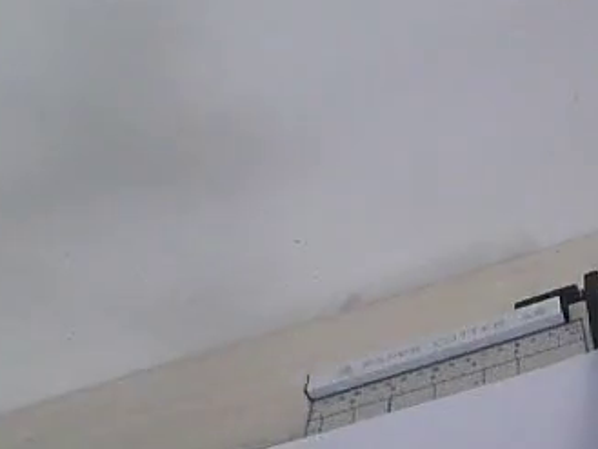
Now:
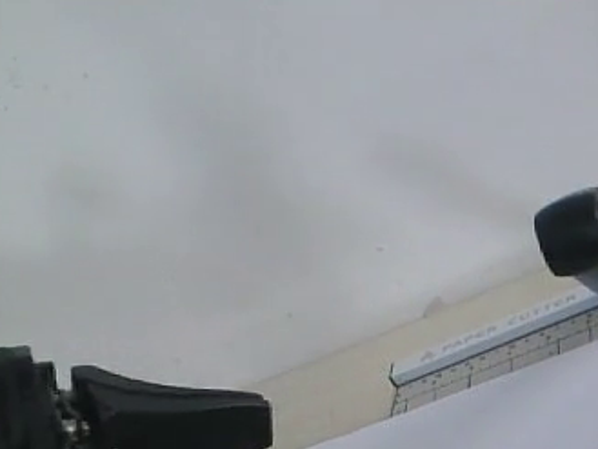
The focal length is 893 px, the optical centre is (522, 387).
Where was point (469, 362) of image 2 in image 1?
[390, 382]
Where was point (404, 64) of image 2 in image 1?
[335, 55]
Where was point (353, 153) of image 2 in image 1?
[275, 141]
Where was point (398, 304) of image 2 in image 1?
[315, 298]
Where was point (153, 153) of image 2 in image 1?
[52, 122]
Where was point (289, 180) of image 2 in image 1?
[203, 163]
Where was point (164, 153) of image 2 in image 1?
[64, 123]
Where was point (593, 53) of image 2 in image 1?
[535, 64]
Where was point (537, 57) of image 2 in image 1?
[477, 61]
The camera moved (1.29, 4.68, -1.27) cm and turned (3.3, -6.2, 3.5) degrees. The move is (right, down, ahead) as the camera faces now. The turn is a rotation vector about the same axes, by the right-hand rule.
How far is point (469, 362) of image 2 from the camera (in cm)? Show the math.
Match in image 1: (390, 382)
Lens distortion: small
Corrected for the turn = (390, 382) rotated by (-3.3, 6.2, -3.5) degrees = (489, 438)
Parallax in y = 438 - 362 = 76 px
Pixels from centre = 438 - 387 = 51 px
Depth = (focal length * move down - pixels from centre * move ahead) / parallax = (893 * 4.68 - 51 * (-1.27)) / 76 = (4179.24 - (-64.77)) / 76 = 4244.01 / 76 = 55.8 cm
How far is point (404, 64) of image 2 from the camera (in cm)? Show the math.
Match in image 1: (335, 55)
Lens distortion: small
Corrected for the turn = (335, 55) rotated by (-3.3, 6.2, -3.5) degrees = (419, 126)
Parallax in y = 126 - 64 = 62 px
Pixels from centre = 126 - 387 = -261 px
Depth = (focal length * move down - pixels from centre * move ahead) / parallax = (893 * 4.68 - (-261) * (-1.27)) / 62 = (4179.24 - 331.47) / 62 = 3847.77 / 62 = 62.1 cm
